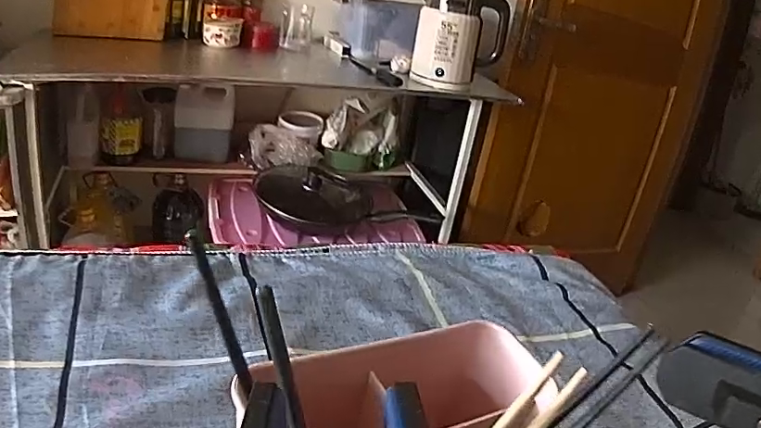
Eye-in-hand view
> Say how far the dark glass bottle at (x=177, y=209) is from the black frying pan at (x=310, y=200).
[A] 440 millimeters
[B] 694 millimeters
[A]
